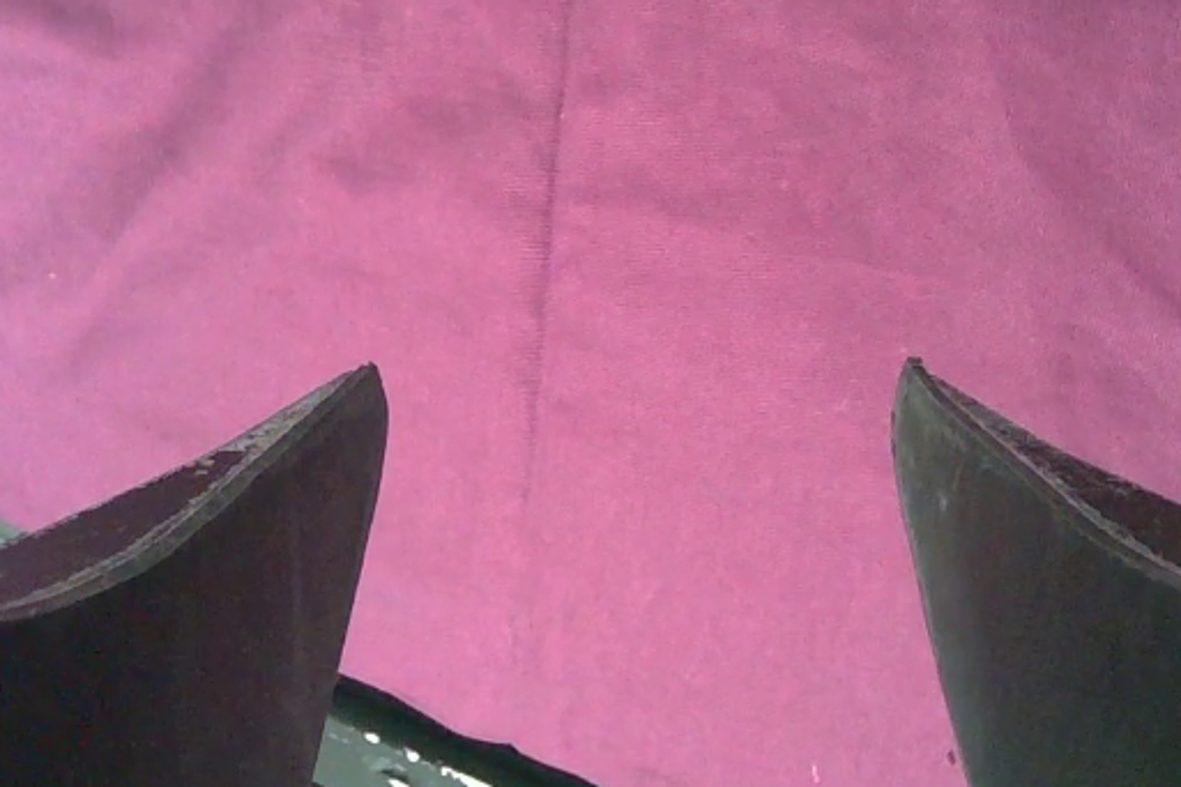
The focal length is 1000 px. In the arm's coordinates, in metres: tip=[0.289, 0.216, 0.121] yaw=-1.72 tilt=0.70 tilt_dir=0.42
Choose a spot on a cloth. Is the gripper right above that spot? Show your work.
Cloth: pixel (620, 72)
Where the gripper would land: (819, 222)
Offset right in the image ~ -0.052 m
Offset up in the image ~ 0.033 m
Image right, in the arm's axes = (cos(yaw), sin(yaw)) = (cos(-1.72), sin(-1.72)) = (-0.149, -0.989)
Image up, in the arm's axes = (-sin(yaw), cos(yaw)) = (0.989, -0.149)
Move = offset right * image right + offset up * image up = -0.052 * (-0.149, -0.989) + 0.033 * (0.989, -0.149) = (0.040, 0.047) m
Goal = tip + move = (0.289, 0.216) + (0.040, 0.047) = (0.329, 0.263) m
Distance to move = sqrt(0.040**2 + 0.047**2) = 0.062 m
Lined up (within 0.02 m)? 0.062 >= 0.02, so no
